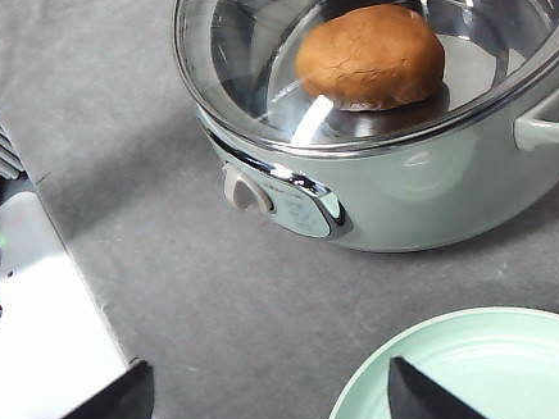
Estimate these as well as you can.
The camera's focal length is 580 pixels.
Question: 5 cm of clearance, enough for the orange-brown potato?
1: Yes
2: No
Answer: 2

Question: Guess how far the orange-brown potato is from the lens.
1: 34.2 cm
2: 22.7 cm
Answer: 1

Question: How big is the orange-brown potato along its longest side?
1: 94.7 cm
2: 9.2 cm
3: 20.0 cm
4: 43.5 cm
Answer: 2

